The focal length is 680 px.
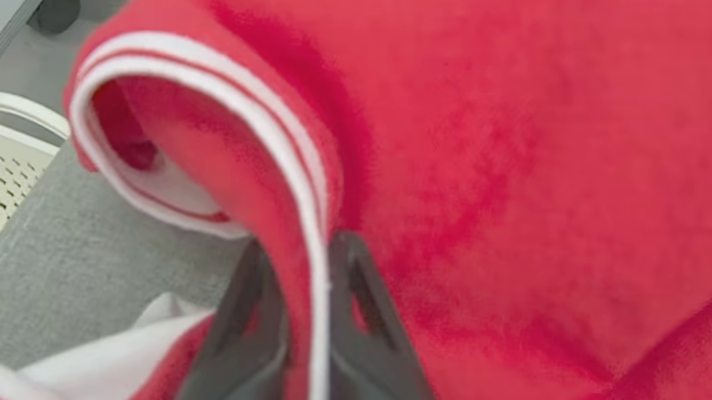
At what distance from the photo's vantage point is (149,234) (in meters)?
0.16

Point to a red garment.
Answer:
[632, 198]

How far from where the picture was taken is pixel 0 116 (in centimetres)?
43.4

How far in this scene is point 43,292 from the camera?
0.503 feet

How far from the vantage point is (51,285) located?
0.15 meters

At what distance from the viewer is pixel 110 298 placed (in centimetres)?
15.0

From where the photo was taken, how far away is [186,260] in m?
0.16
